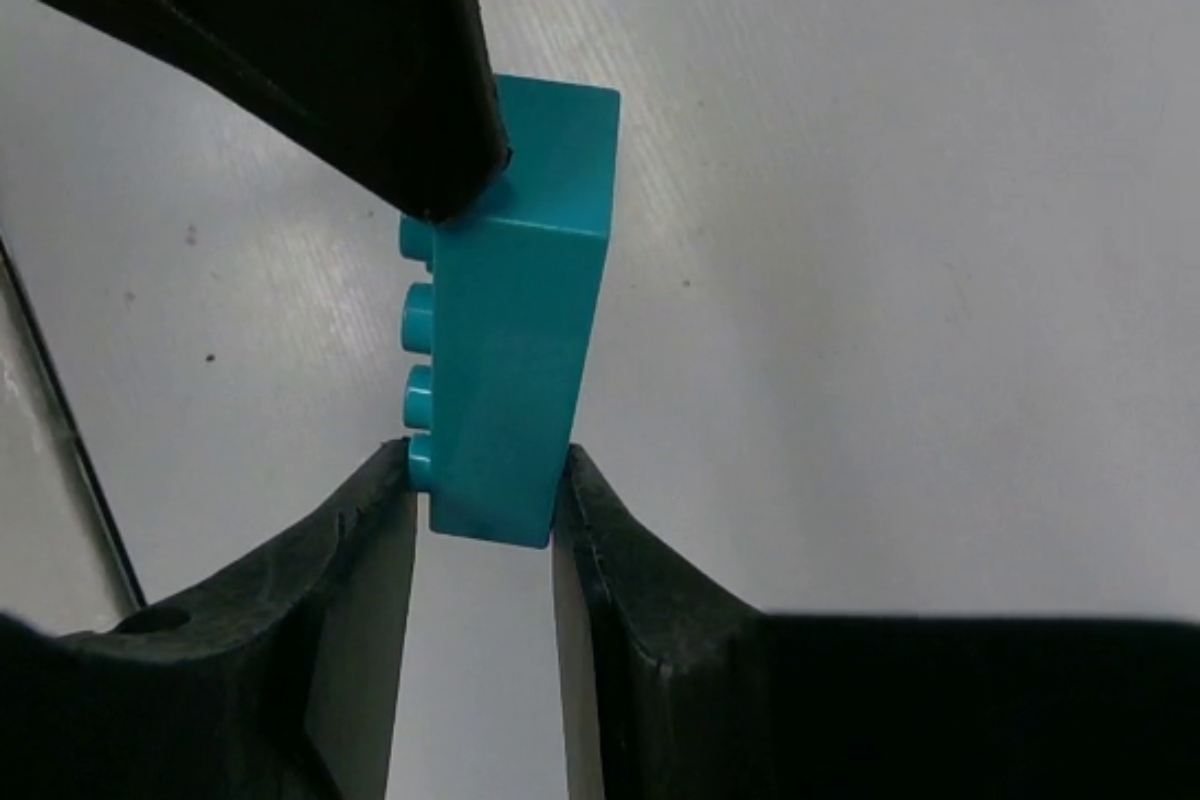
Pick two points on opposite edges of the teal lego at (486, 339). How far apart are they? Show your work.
Actual size ≈ 6.9 cm
Endpoints: (455, 532), (530, 79)
Size in the image = √((530 - 455)² + (532 - 79)²) = 459 px
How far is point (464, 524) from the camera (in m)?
0.136
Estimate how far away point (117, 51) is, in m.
0.397
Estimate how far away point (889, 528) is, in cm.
36.5
